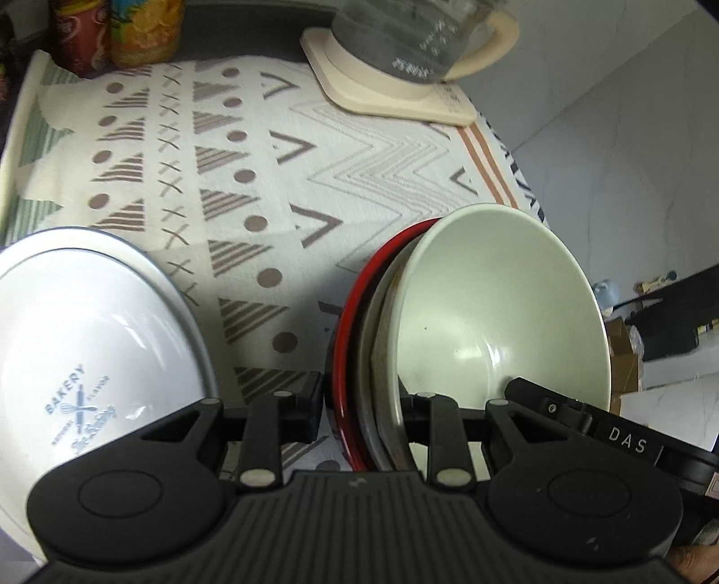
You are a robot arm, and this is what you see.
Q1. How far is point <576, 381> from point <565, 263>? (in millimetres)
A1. ~73 mm

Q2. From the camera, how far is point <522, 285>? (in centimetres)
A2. It's about 18.0 cm away.

